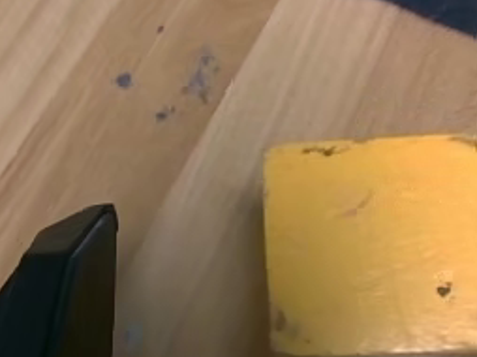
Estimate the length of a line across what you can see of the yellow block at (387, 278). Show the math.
True span ≈ 3.8 cm
Edges: (380, 138), (392, 354)
Apparent span = √((392 - 380)² + (354 - 138)²) = 216 px
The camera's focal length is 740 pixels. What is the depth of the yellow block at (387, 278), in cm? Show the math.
Distance = focal length × true span / apparent span = 740 × 3.8 / 216 = 13.0 cm
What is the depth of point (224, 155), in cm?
17.6
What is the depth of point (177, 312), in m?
0.16
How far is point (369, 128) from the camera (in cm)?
17.5
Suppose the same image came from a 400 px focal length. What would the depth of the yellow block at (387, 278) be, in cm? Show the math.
Distance = focal length × true span / apparent span = 400 × 3.8 / 216 = 7.0 cm
